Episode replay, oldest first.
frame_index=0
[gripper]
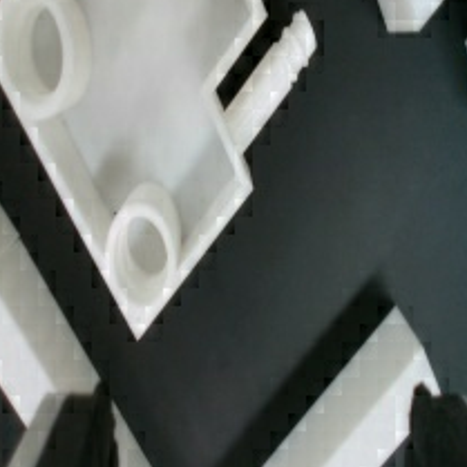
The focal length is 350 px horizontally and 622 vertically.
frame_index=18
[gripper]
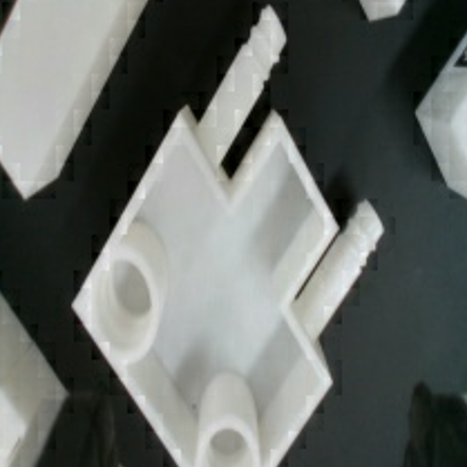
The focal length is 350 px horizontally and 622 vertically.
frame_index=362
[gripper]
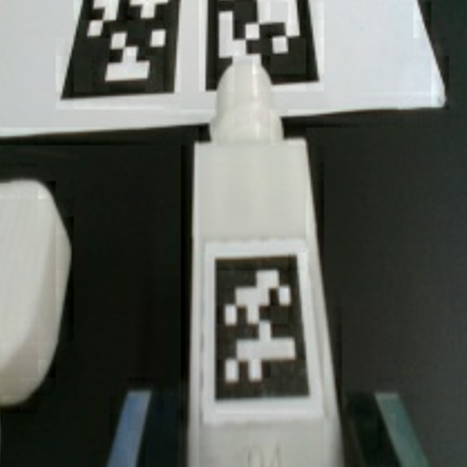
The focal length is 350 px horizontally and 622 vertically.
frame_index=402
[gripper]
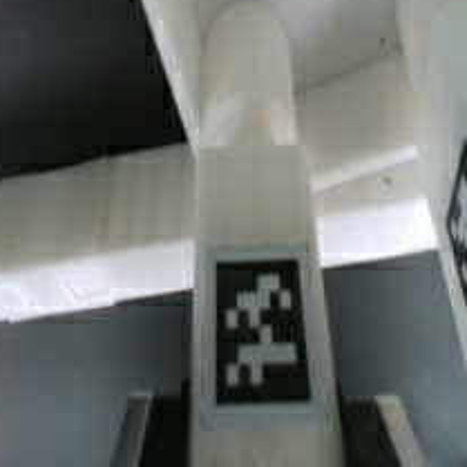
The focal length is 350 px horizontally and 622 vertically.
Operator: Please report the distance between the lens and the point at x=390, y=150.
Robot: 12.3 centimeters
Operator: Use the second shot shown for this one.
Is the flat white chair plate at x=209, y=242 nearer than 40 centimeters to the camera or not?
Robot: yes
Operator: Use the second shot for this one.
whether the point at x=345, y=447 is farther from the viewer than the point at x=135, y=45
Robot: yes
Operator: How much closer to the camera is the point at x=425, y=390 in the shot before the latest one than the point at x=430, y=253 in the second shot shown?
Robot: 8.8 centimeters
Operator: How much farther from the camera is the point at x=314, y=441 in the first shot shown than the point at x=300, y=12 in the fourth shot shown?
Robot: 7.5 centimeters
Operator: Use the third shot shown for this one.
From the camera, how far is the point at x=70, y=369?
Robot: 10.9 centimeters
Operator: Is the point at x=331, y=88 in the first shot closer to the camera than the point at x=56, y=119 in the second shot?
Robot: no
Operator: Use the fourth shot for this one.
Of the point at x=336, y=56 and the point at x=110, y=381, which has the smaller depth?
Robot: the point at x=336, y=56
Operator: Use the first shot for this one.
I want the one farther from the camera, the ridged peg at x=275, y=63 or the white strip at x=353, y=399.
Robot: the white strip
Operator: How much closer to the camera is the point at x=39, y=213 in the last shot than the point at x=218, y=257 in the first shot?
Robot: 4.6 centimeters
